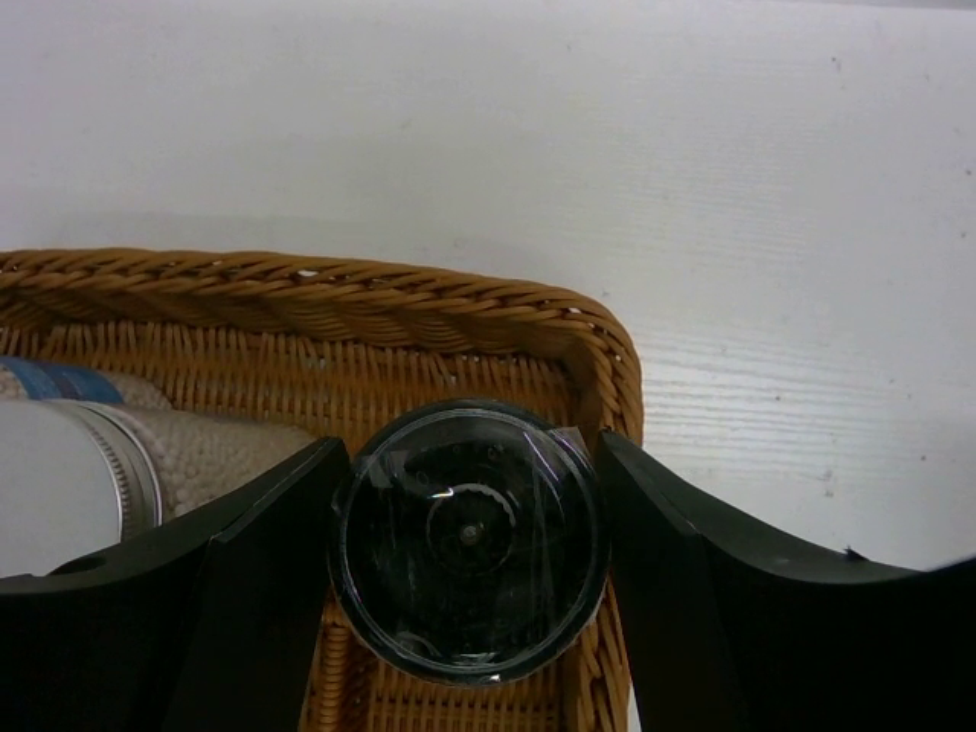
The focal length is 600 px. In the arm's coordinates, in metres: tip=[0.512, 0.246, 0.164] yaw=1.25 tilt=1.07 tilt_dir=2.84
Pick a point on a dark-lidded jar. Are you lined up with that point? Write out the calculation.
Dark-lidded jar: pixel (465, 551)
Spot straight below the gripper: (470, 449)
Error right in the image ~ 0.000 m
Error up in the image ~ -0.022 m
Image right, in the arm's axes = (cos(yaw), sin(yaw)) = (cos(1.25), sin(1.25)) = (0.315, 0.949)
Image up, in the arm's axes = (-sin(yaw), cos(yaw)) = (-0.949, 0.315)
Move = error right * image right + error up * image up = 0.000 * (0.315, 0.949) + (-0.022) * (-0.949, 0.315) = (0.021, -0.007) m
Goal = tip + move = (0.512, 0.246) + (0.021, -0.007) = (0.533, 0.239) m
Length of the move = sqrt(0.021**2 + (-0.007)**2) = 0.022 m
Lined up (within 0.02 m)? 0.022 >= 0.02, so no
